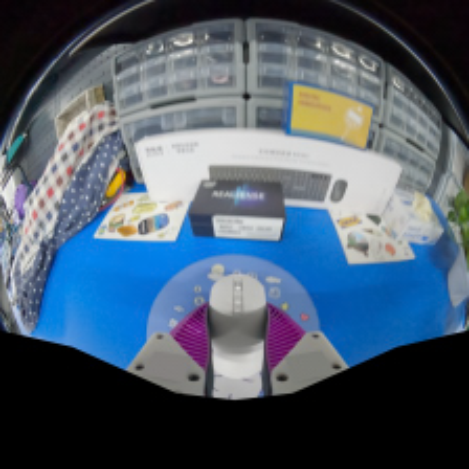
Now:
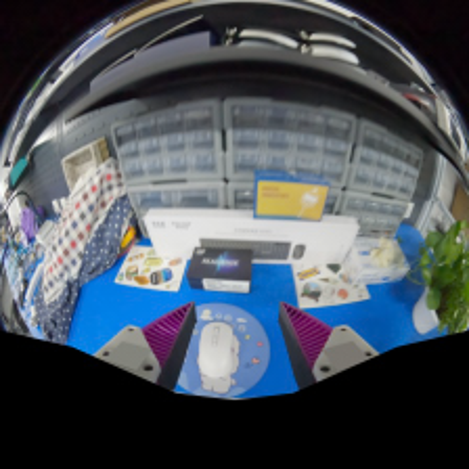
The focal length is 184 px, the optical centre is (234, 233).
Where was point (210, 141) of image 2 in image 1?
[229, 53]
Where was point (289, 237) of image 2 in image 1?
[330, 168]
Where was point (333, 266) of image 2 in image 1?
[374, 218]
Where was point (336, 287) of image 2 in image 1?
[382, 241]
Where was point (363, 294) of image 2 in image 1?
[408, 252]
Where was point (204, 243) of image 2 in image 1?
[215, 174]
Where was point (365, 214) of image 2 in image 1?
[400, 162]
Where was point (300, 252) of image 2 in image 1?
[340, 191]
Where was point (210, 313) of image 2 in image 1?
[223, 270]
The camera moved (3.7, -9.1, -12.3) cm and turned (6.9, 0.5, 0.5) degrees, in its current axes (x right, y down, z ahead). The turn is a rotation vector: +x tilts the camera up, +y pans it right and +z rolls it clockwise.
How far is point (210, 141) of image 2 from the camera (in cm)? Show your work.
Same point in image 1: (229, 53)
Lens distortion: too large to triangulate
Estimated depth: about 34.6 cm
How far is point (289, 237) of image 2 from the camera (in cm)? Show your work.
Same point in image 1: (330, 168)
Lens distortion: too large to triangulate
Estimated depth: about 40.8 cm
